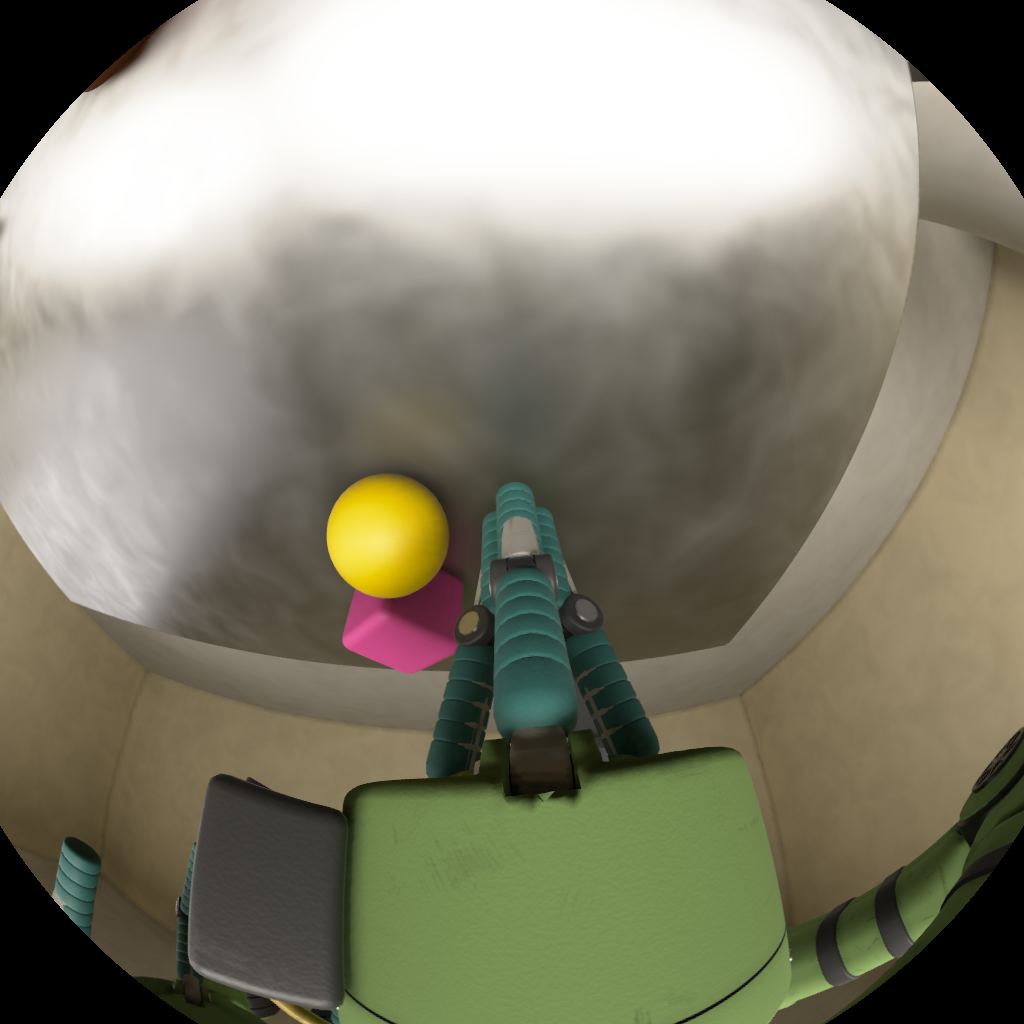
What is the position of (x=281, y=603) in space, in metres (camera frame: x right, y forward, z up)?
(-0.172, 0.227, -0.068)

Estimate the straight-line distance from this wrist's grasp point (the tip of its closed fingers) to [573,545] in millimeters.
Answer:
72

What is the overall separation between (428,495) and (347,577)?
1.85 inches

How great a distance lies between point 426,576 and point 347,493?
4.6cm

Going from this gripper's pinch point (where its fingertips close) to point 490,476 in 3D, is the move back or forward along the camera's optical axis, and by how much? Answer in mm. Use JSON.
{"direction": "forward", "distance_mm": 31}

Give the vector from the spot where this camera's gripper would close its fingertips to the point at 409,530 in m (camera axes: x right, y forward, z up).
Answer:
(-0.040, -0.003, -0.001)

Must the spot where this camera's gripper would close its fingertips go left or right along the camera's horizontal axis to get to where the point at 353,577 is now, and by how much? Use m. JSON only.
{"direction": "left", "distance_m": 0.064}

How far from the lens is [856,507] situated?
1.393 meters

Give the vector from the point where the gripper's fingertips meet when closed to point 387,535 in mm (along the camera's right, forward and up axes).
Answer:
(-47, -7, -2)

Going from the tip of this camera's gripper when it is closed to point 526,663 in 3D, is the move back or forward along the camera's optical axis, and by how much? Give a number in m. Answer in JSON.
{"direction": "back", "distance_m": 0.078}

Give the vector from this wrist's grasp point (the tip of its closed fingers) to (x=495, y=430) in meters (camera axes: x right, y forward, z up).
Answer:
(-0.009, 0.016, 0.040)

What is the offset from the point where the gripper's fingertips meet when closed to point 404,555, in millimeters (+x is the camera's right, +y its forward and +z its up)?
(-42, -4, -10)

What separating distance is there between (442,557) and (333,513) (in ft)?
0.158

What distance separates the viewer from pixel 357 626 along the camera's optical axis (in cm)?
16.3

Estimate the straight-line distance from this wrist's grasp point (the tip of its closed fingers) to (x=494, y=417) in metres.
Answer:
0.047

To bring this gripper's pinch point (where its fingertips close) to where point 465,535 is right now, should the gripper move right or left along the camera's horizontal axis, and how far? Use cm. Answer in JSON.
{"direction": "left", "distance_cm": 2.7}

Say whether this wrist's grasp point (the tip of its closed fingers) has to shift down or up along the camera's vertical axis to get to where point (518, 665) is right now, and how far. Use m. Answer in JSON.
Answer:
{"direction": "down", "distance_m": 0.019}

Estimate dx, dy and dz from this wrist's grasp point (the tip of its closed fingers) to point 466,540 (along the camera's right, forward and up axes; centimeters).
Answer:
(-2.6, 5.7, -0.9)

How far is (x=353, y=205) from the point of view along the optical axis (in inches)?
3.33

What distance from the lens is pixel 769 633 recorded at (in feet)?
7.351
